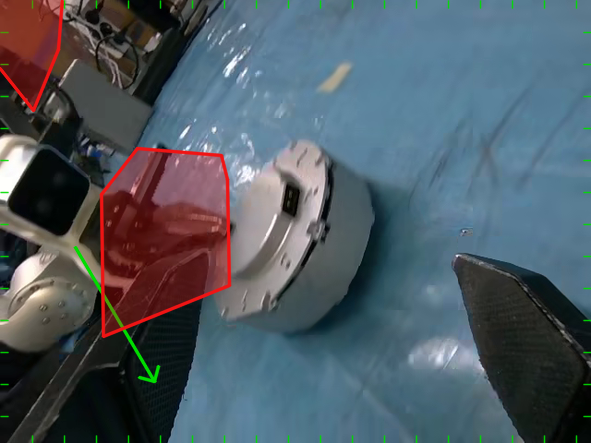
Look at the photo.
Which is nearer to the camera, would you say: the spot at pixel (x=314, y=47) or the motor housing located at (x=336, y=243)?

motor housing located at (x=336, y=243)

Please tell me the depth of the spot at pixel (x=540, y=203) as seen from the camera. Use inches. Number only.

5.0

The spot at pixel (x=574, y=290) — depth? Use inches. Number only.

4.3

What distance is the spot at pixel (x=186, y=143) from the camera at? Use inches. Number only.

19.7

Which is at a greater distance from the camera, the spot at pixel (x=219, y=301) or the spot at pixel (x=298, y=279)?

spot at pixel (x=219, y=301)

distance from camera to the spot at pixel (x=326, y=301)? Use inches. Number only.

6.3

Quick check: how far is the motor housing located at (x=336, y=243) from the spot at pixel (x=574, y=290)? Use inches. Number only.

3.1

